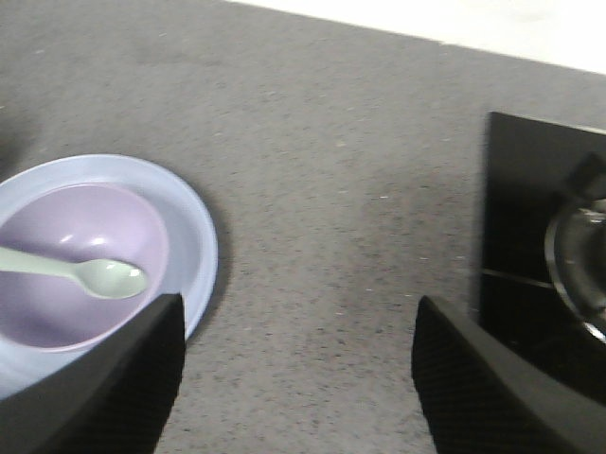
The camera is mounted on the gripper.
<question>Compute the distance along the gripper's forward axis from the finger tips to the mint-green spoon. [inches] Tell me briefly.</question>
<answer>About 9.2 inches, forward only.</answer>
<question>Measured only along the gripper's pointing direction, how far away from the fingertips is the lavender bowl? [inches] Answer in a sentence.</question>
<answer>I'd say 10.6 inches.</answer>
<question>Where's the lavender bowl relative to the claw, left or right? Tell me briefly.</question>
<answer>Left, as far as I can tell.</answer>
